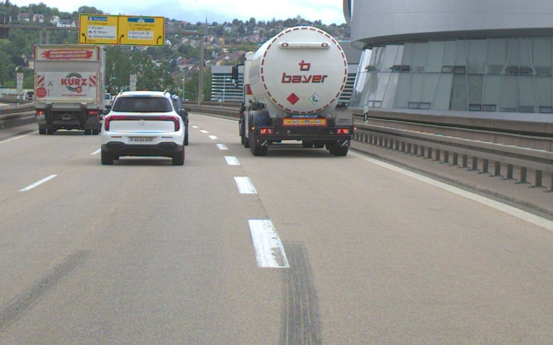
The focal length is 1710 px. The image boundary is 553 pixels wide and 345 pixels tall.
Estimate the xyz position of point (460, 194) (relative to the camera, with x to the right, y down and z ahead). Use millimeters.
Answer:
(2979, 353, 27743)

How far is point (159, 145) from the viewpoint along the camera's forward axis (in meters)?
36.8

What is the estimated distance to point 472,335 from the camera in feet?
37.0

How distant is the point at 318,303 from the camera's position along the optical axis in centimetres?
1293

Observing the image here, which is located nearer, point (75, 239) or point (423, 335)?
point (423, 335)

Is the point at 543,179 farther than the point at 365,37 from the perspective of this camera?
No

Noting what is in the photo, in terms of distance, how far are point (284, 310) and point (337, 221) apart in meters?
8.81

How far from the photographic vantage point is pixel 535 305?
1298 centimetres

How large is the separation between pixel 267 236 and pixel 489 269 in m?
4.00

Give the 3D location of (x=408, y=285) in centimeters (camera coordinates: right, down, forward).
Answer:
(111, 94, 1439)

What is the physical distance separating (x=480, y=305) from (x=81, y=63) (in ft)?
176

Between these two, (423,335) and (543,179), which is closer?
(423,335)

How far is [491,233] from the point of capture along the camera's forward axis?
19651mm

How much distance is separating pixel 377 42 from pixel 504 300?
1192 inches

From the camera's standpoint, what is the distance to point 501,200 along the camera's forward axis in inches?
1016

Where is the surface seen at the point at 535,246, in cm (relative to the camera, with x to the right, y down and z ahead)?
(272, 78, 1810)

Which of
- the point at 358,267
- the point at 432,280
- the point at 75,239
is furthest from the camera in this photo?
the point at 75,239

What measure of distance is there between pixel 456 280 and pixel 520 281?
545 millimetres

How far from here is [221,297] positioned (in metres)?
13.3

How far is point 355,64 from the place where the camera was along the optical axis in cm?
4324

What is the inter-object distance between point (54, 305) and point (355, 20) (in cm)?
3121

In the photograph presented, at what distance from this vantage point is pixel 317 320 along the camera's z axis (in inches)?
472

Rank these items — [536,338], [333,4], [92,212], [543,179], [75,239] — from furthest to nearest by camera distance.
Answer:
[333,4] > [543,179] > [92,212] > [75,239] > [536,338]
